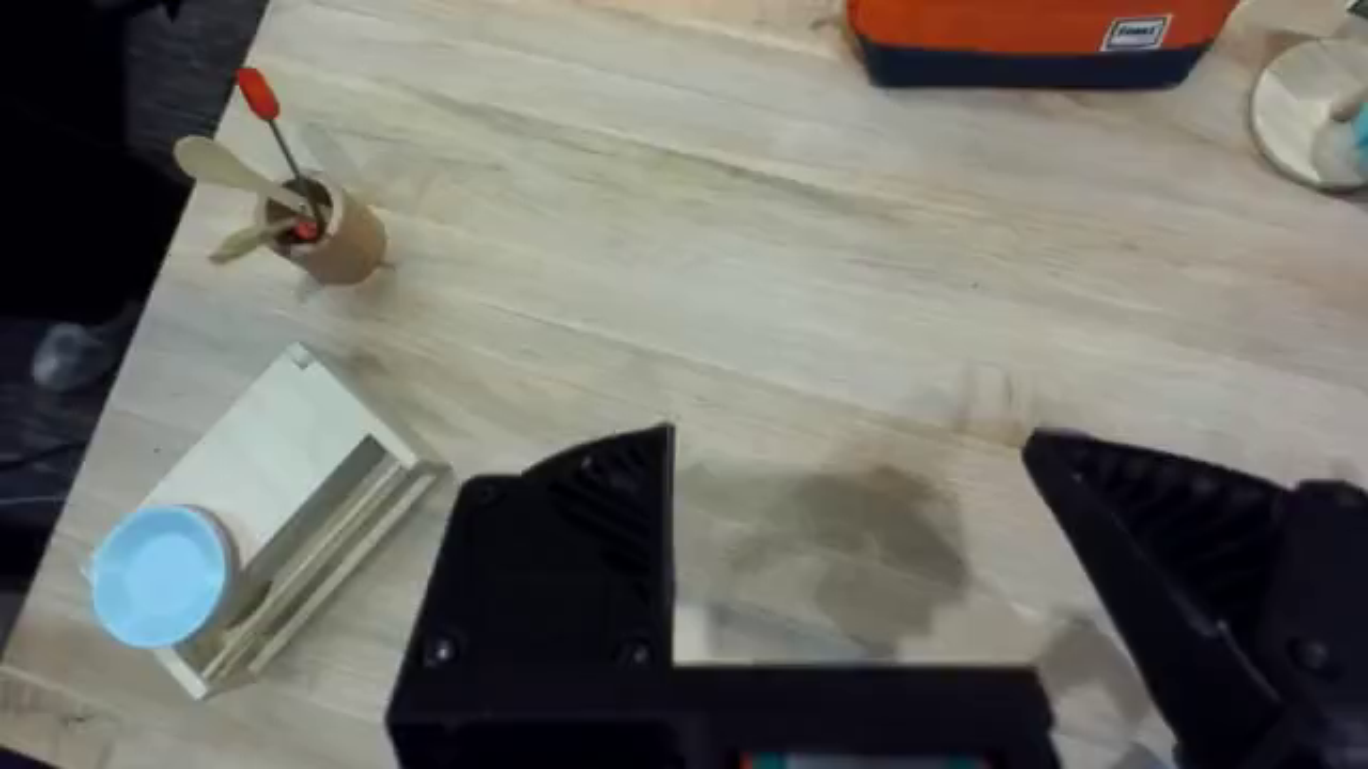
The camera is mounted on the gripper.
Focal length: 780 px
Grasp planning: width of the light blue disc @ (159, 575)? Reply in plain English.
=> The real width of the light blue disc @ (159, 575) is roughly 80 mm.
How far from the camera would you say the light blue disc @ (159, 575) is? Reply in plain English.
=> From the viewpoint of this photo, the light blue disc @ (159, 575) is 435 mm away.
Distance of the wooden block @ (289, 513) from the lens? Reply in plain English.
=> The wooden block @ (289, 513) has a depth from the camera of 454 mm.
